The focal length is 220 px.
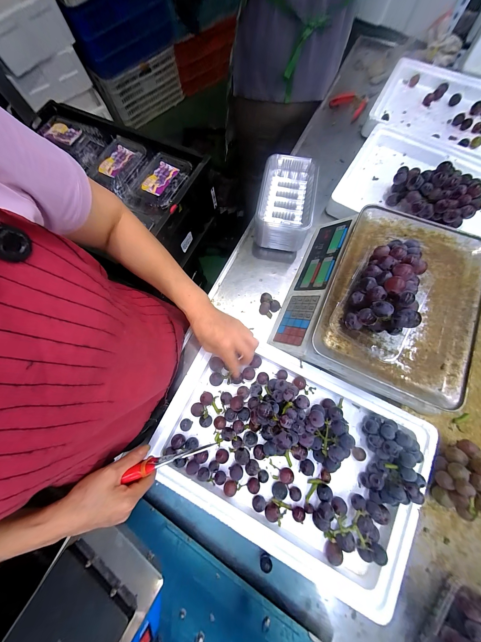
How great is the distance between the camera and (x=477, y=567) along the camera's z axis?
36.6 centimetres

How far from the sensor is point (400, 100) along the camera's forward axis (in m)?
0.682

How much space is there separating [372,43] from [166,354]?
4.462ft

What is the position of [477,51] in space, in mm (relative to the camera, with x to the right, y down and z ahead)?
(725, -824, 662)

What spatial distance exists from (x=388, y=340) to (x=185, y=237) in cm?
62.7

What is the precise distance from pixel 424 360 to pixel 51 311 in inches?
19.57

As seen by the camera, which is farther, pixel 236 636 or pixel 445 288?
pixel 445 288

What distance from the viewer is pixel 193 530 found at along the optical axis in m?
0.403

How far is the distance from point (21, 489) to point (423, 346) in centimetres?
53.1

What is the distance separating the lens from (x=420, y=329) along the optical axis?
372 millimetres

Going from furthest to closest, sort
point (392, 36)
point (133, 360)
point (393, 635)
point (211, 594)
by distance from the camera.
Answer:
point (392, 36) → point (393, 635) → point (211, 594) → point (133, 360)

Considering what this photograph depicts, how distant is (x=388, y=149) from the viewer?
1.972 feet

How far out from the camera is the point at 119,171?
25.50 inches

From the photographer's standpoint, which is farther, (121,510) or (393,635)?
(393,635)

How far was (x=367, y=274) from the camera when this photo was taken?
336mm

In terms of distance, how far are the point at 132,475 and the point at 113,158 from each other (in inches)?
32.30

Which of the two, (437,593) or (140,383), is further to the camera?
(437,593)

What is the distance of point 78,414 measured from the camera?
20.8 centimetres

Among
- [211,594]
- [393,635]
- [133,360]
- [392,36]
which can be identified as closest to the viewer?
[133,360]

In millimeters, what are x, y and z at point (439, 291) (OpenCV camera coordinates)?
(361, -53, 392)

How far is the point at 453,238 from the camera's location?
411 millimetres

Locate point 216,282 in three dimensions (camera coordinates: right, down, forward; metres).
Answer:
(-0.057, -0.093, 0.519)

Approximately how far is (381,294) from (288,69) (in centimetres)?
78.0
